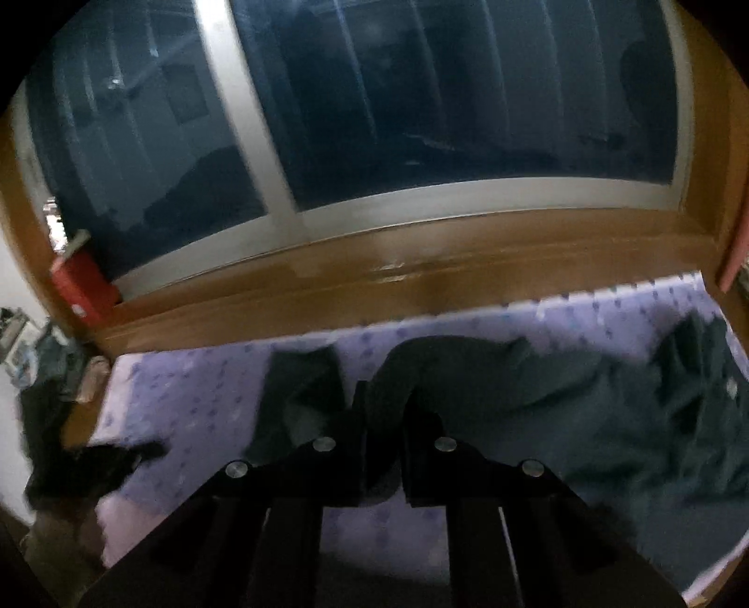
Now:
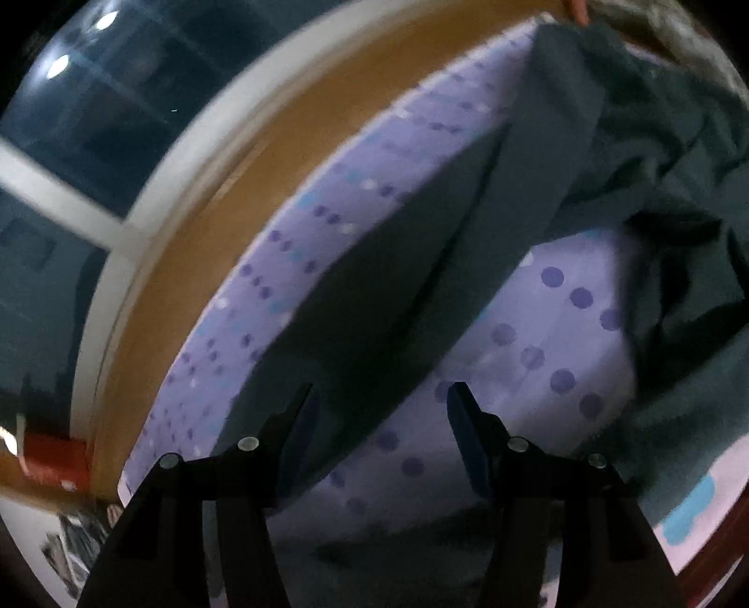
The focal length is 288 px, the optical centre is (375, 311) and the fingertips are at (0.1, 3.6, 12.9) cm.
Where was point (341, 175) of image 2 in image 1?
[471, 331]
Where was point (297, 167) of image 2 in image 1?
[450, 300]
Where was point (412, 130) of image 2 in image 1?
[535, 335]
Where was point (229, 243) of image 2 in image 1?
[363, 310]
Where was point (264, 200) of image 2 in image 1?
[411, 305]
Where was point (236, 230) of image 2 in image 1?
[378, 307]
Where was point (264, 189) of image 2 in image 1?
[419, 298]
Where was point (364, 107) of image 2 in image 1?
[519, 289]
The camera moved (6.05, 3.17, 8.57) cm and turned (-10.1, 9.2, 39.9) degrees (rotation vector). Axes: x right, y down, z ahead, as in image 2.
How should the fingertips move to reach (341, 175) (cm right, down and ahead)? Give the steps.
In image 1: (471, 331)
Lens distortion: too large to triangulate
Depth by eye ≈ 22.5 cm
Right of the camera ≈ -3.0 cm
Down from the camera ≈ -11.7 cm
From the fingertips = (right, down, depth) - fingertips = (-3.0, -11.7, 22.5) - (0.1, 3.6, 12.9) = (-3.1, -15.3, 9.6) cm
Would closing now pinch that exact spot? no
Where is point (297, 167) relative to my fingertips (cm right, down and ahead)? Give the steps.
In image 1: (450, 300)
Lens distortion: too large to triangulate
Depth by eye ≈ 23.1 cm
Right of the camera ≈ -7.1 cm
Down from the camera ≈ -13.1 cm
From the fingertips = (right, down, depth) - fingertips = (-7.1, -13.1, 23.1) - (0.1, 3.6, 12.9) = (-7.2, -16.7, 10.2) cm
Would closing now pinch that exact spot? no
